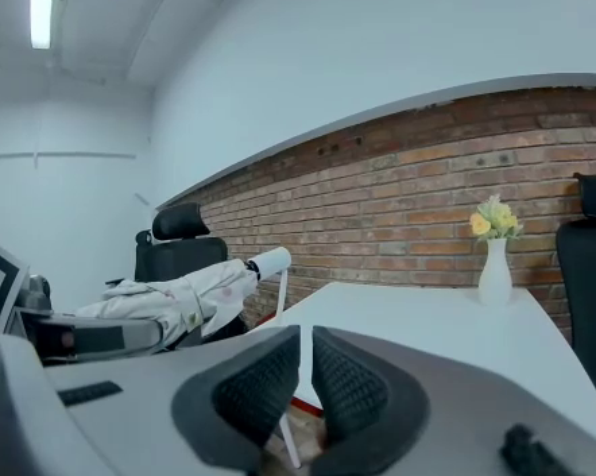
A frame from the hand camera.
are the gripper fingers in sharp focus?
No, they look blurry.
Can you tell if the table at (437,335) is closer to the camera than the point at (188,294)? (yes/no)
No
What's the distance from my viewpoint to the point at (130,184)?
220.2 cm
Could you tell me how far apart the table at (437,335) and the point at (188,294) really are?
55.0 cm
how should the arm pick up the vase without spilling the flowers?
Grip the body gently, keep it upright.
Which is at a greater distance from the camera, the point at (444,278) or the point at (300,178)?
The point at (300,178)
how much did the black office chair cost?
Can't tell the chair's price from a photo.
